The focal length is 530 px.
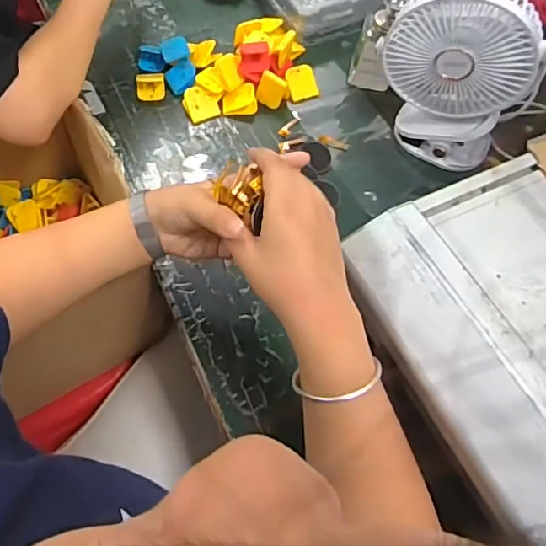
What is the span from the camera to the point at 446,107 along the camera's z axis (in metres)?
0.595

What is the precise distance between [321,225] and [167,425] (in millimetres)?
375

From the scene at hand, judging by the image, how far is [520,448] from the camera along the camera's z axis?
0.382 m

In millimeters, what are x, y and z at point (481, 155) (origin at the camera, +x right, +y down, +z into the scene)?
(246, -144, 656)

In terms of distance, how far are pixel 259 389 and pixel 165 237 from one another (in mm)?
170

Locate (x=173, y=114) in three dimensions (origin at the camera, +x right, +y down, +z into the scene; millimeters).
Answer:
(-127, -202, 640)

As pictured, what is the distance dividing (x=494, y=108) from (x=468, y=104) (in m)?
0.025

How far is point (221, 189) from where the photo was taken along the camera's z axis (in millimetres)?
423

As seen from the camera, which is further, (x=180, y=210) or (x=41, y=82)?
(x=41, y=82)

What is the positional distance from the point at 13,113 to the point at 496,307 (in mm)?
474

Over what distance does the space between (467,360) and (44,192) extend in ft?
1.900

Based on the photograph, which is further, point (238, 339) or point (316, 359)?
point (238, 339)

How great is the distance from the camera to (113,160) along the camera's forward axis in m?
0.528

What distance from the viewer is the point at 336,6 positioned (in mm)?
685

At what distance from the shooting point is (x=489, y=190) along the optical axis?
45.5 centimetres

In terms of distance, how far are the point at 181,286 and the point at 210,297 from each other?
0.032m

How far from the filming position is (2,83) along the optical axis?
48.2 centimetres

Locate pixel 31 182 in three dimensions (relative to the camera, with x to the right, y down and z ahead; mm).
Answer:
(-348, -130, 714)

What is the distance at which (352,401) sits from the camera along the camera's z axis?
384 millimetres

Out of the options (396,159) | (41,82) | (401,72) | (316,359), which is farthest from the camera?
(396,159)

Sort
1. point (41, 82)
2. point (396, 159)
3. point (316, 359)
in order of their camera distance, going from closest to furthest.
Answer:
1. point (316, 359)
2. point (41, 82)
3. point (396, 159)

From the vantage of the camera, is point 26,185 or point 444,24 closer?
point 444,24

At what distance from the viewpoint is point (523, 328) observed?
15.90 inches
